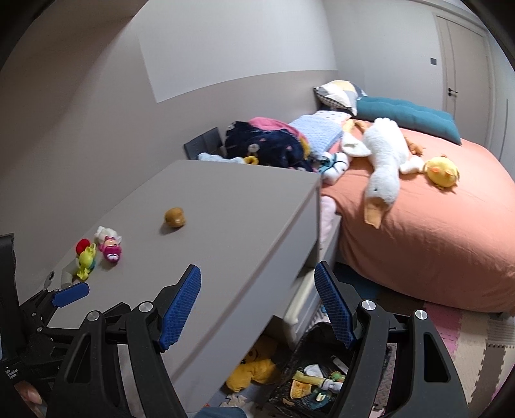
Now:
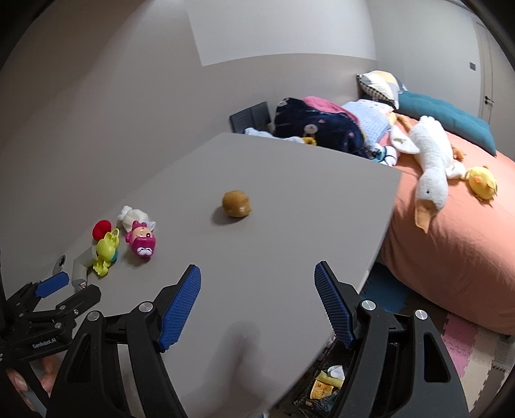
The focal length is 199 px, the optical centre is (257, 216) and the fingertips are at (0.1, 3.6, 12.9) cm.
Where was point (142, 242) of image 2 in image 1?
[111, 250]
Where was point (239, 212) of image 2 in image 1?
[176, 223]
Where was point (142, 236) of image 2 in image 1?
[110, 245]
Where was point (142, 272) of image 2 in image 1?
[112, 274]
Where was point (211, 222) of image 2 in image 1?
[158, 233]
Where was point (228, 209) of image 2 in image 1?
[168, 221]
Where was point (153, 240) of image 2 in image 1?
[119, 248]
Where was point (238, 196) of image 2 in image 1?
[174, 211]
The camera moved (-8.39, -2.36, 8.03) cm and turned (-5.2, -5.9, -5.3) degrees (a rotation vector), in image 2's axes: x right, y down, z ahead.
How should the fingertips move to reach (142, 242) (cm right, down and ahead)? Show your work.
Match in image 1: (111, 250)
Lens distortion: too large to triangulate
Depth ≈ 23.1 cm
Right of the camera ≈ -15.3 cm
Down from the camera ≈ 3.6 cm
From the fingertips = (right, down, depth) - fingertips = (-15.3, 3.6, 23.1) - (0.1, 3.6, 12.9) = (-15.4, 0.0, 10.2) cm
Between the fingers? no
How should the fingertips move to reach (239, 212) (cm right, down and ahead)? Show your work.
Match in image 1: (176, 223)
Lens distortion: too large to triangulate
Depth ≈ 26.0 cm
Right of the camera = (x - centre x) · depth / focal length = (239 - 257) · 26.0 / 199 = -2.4 cm
Down from the camera = (y - centre y) · depth / focal length = (212 - 216) · 26.0 / 199 = -0.5 cm
From the fingertips = (right, down, depth) - fingertips = (-2.4, -0.5, 26.0) - (0.1, 3.6, 12.9) = (-2.5, -4.1, 13.1) cm
Between the fingers? no
